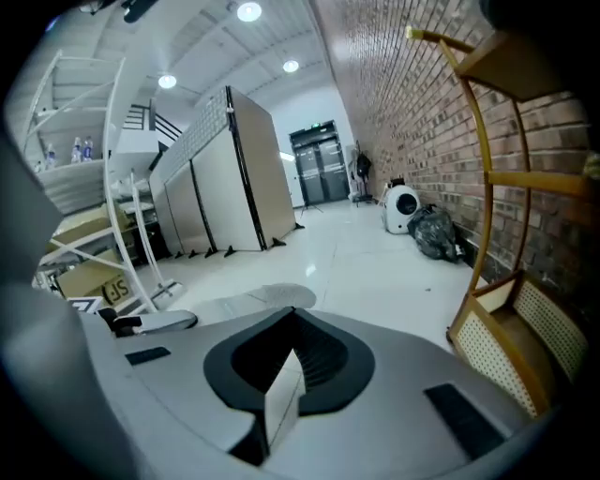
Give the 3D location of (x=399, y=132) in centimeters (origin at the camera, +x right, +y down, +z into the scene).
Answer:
(103.6, -103.0, 101.2)

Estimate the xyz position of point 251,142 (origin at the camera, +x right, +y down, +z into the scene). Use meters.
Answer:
(-0.447, -0.972, 1.255)

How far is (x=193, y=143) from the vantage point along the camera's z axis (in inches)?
52.23

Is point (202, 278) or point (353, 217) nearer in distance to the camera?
point (202, 278)

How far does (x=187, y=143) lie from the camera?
137.0 cm

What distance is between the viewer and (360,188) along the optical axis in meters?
3.696

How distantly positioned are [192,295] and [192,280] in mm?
303

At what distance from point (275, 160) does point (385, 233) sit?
5.017 ft

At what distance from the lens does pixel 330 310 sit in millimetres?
515

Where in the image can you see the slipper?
(264, 298)

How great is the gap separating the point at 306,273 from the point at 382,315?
0.498 meters

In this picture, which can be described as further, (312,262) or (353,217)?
(353,217)

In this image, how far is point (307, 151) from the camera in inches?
199.47

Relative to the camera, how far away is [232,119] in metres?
1.034

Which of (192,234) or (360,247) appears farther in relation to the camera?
(192,234)

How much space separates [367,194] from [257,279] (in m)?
3.279

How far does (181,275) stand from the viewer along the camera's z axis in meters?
1.225

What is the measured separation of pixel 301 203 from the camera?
18.651ft
